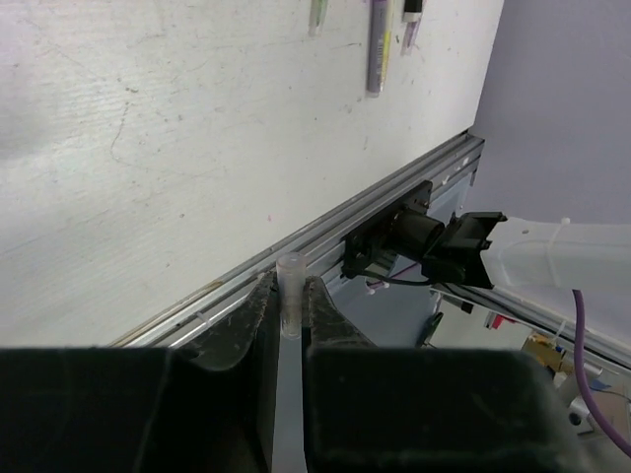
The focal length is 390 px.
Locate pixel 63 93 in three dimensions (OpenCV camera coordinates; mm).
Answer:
(-117, -71, 183)

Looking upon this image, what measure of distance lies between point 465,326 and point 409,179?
2.044 ft

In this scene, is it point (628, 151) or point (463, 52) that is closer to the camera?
point (463, 52)

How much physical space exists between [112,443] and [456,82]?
581 millimetres

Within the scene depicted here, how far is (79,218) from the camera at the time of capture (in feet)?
0.699

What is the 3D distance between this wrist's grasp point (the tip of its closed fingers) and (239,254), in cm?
18.4

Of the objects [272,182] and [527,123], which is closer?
[272,182]

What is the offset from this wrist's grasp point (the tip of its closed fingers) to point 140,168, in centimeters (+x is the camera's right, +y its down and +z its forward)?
(-9.4, -6.0, 7.9)

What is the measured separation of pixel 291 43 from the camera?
0.908ft

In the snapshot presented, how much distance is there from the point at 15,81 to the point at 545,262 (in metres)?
0.416

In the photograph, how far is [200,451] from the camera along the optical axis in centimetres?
4.7

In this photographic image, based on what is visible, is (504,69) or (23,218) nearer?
(23,218)

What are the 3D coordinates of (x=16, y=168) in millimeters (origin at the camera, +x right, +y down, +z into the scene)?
(-138, -34, 181)

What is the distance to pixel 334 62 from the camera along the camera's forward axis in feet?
1.046

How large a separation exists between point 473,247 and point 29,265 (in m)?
0.385

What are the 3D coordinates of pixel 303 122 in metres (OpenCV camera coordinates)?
(-0.004, -0.097, 0.320)

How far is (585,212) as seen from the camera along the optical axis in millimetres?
629

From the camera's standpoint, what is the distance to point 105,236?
0.229 m

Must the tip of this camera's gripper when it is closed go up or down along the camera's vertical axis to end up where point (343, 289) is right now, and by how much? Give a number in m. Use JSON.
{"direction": "down", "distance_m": 0.047}

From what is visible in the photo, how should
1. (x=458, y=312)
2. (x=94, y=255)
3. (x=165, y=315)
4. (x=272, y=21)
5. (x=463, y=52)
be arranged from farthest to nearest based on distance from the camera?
(x=458, y=312)
(x=463, y=52)
(x=165, y=315)
(x=272, y=21)
(x=94, y=255)

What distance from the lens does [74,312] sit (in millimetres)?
233

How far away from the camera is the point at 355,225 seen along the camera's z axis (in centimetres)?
46.0

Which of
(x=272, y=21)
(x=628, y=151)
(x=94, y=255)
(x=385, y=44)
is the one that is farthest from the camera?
(x=628, y=151)

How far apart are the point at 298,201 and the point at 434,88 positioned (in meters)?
0.251

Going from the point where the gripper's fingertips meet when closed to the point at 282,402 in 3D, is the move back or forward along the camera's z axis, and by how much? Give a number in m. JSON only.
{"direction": "back", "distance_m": 0.042}

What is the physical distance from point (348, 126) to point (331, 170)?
0.045 meters

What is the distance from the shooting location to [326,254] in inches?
17.40
